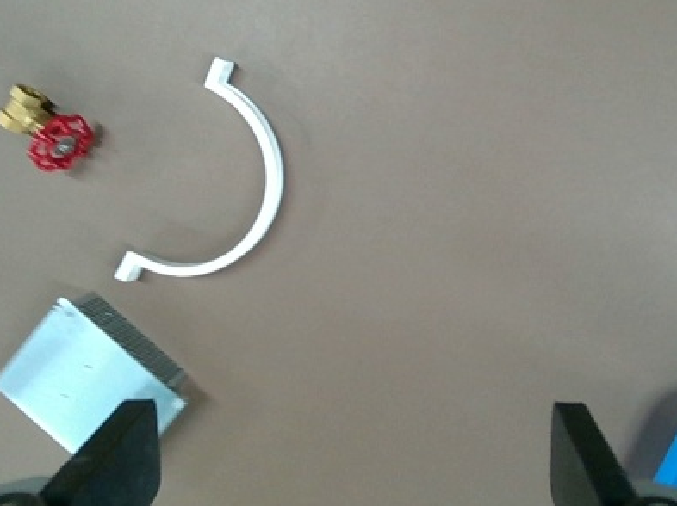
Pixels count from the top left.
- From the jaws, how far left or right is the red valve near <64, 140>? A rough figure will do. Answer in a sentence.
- The arm's lateral step to align the jaws with the red valve near <64, 140> is 25 cm to the left.
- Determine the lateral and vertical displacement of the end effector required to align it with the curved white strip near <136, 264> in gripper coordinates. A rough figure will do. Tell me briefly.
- Go 20 cm to the left and 3 cm down.
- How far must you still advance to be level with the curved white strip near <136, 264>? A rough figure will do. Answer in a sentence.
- For the fingertips to be even with the curved white strip near <136, 264>, the arm must advance 37 cm.
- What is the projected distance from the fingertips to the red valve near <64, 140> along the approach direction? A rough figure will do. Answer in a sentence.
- The forward distance from the fingertips along the tool axis to the red valve near <64, 140> is 36 cm.
